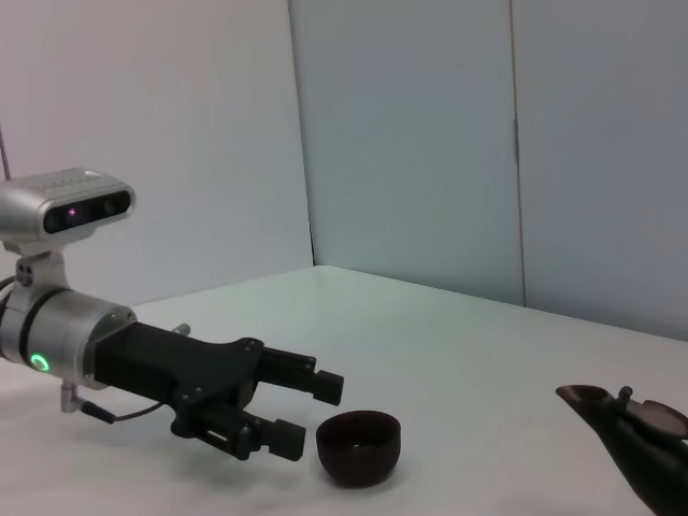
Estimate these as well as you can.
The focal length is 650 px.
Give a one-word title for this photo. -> Robotics
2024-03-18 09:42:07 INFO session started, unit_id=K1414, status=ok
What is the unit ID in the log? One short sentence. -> The unit ID is K1414.
Who is nearer to the camera, the surface at x=563, y=276 or the surface at x=656, y=177? -> the surface at x=656, y=177
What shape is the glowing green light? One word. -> Round
is the cup @ x=359, y=444 more distant from the lens than the surface at x=649, y=178
(yes/no) -> no
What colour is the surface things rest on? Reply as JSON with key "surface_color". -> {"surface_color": "white"}
How far off is the surface at x=56, y=201 from the cup @ x=359, y=444? Roughly is fine. -> 23 cm
